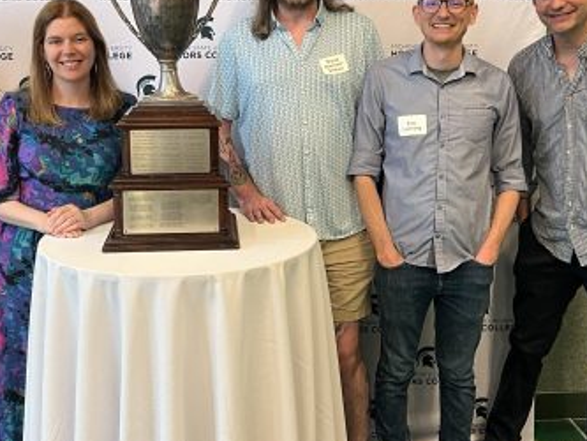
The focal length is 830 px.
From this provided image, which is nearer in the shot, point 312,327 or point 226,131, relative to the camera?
point 312,327

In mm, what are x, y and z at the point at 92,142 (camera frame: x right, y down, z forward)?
(-521, -203, 2137)

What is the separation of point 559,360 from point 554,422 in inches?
9.1

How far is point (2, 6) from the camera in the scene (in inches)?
99.0

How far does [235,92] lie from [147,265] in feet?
2.57

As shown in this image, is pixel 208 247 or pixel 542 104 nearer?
pixel 208 247

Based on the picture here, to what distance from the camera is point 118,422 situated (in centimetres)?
177

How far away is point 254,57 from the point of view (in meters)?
2.29

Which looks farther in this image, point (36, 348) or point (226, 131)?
point (226, 131)

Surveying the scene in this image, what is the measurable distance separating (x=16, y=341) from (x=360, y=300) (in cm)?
96

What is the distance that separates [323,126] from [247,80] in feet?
0.82

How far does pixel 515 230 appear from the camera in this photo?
2829mm

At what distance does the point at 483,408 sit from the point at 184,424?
1.51 meters

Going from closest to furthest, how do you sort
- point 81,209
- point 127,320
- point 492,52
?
point 127,320, point 81,209, point 492,52

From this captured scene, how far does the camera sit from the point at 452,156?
86.7 inches

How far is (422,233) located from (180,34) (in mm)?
831

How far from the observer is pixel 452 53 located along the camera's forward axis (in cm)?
217

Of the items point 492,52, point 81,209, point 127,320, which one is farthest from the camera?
point 492,52

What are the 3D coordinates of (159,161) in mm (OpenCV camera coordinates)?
(-311, -137, 1919)

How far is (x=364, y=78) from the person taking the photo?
231 cm

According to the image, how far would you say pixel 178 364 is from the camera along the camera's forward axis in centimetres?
170

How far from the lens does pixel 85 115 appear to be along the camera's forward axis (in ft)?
7.04

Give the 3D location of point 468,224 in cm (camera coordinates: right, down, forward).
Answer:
(46, 1, 224)
